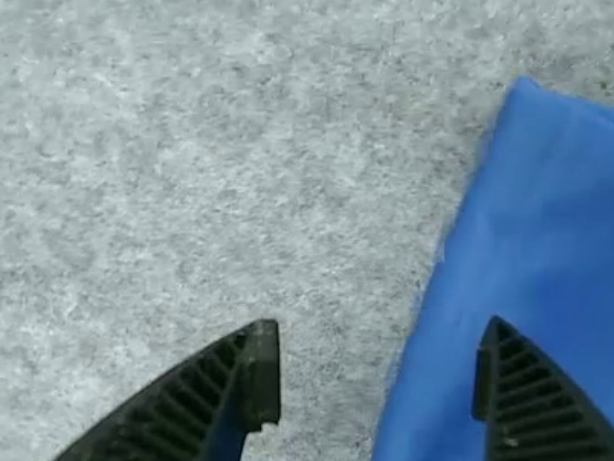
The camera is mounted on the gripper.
(1) How long would a straight line from the surface at <523, 441> to the surface at <75, 23> be? Answer in cm. A rough figure will do. Write numbers in words.
Solution: thirteen centimetres
(2) how far away is the surface at <75, 23> from the camera in this shot
Answer in cm. A rough figure will do. Write numbers in words.
Solution: sixteen centimetres
(3) What distance is there between the surface at <42, 272> and the surface at <213, 328>? Answer in cm. A rough figure will do. Write numbers in words.
Solution: five centimetres
